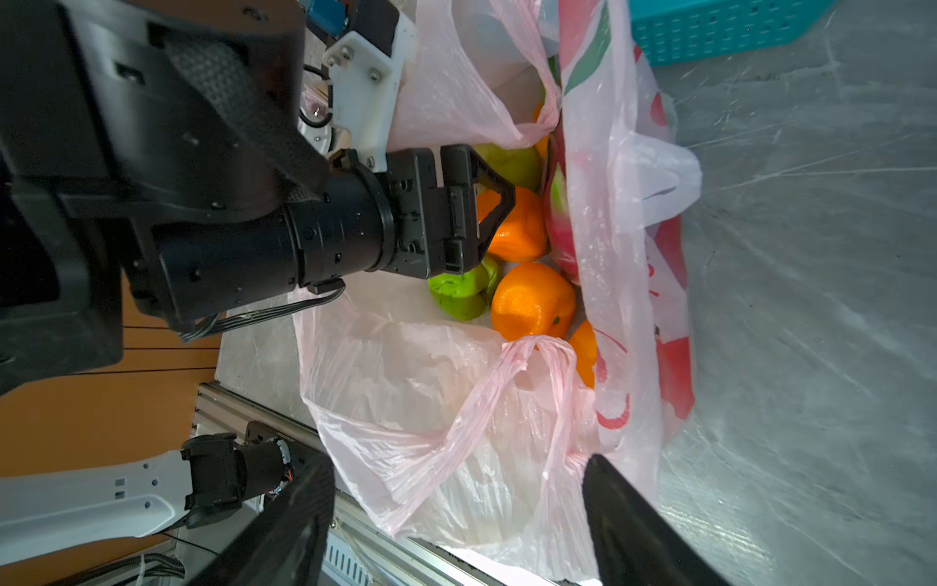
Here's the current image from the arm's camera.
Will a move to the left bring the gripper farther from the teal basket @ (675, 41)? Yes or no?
Yes
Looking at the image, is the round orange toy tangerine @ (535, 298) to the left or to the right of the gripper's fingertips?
Right
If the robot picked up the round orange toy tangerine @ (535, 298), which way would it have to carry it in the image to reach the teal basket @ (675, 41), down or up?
Up
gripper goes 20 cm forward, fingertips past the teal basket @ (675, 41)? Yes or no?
No
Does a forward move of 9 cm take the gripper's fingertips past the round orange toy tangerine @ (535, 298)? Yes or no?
No
